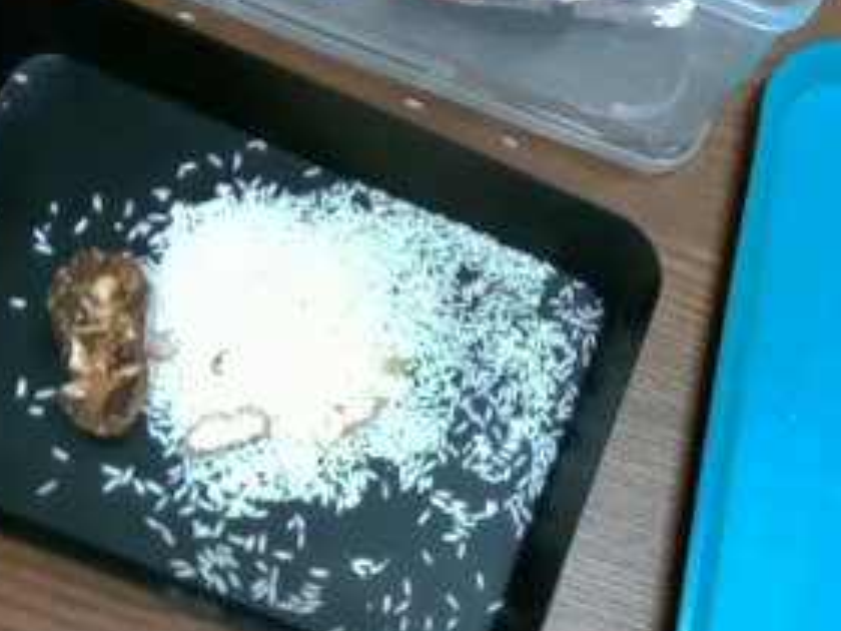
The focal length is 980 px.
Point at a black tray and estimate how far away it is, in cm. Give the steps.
Position in the image: (55, 91)
Edges: (89, 559), (282, 70)
Size in the image = sqrt((282 - 89)**2 + (559 - 70)**2) = 526 px
Physical size ~ 18.4 cm
Depth = focal length * physical size / size in the image = 980 * 18.4 / 526 = 34.3 cm
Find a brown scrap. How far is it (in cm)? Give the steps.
Position in the image: (100, 286)
Edges: (99, 250), (99, 434)
Size in the image = 434 - 250 = 184 px
Physical size ~ 6.2 cm
Depth = focal length * physical size / size in the image = 980 * 6.2 / 184 = 33.0 cm
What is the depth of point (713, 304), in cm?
40.7
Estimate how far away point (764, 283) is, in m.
0.410
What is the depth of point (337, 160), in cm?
37.7
